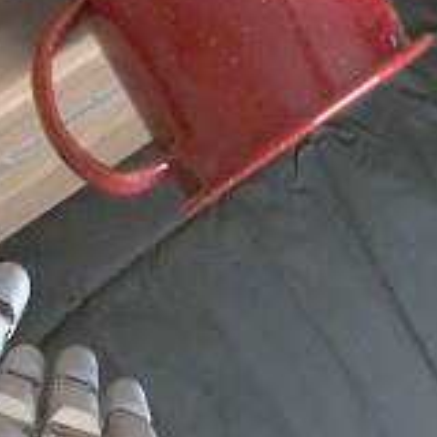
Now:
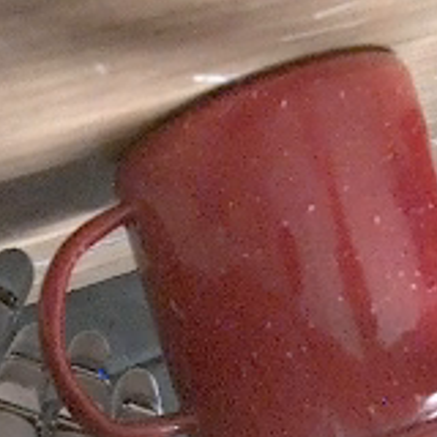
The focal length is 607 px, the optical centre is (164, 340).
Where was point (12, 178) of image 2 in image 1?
out of view
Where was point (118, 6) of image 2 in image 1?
out of view
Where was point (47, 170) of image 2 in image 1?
out of view
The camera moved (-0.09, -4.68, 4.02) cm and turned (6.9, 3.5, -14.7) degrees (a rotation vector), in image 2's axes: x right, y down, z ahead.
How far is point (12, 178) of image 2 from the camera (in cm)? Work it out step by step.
Match in image 1: out of view, so can't triangulate
Depth by eye: about 14.1 cm
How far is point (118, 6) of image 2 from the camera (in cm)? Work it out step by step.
Match in image 1: out of view, so can't triangulate
Depth by eye: about 8.1 cm
